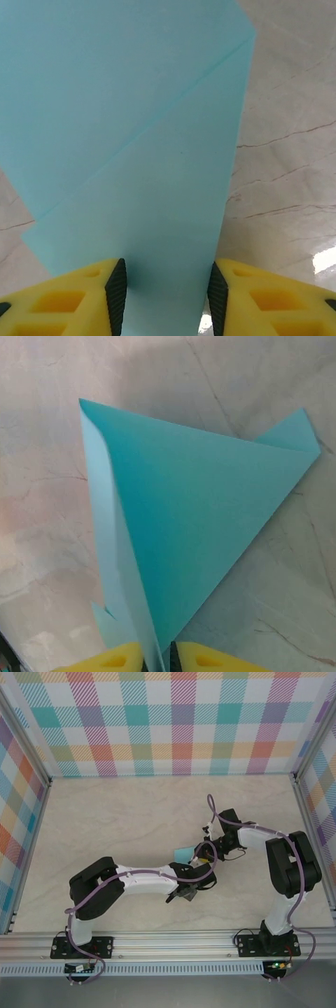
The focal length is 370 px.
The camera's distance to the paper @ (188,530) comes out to 10.7 centimeters.
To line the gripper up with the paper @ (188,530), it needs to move 0.8 centimeters right.
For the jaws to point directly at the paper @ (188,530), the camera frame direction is up.
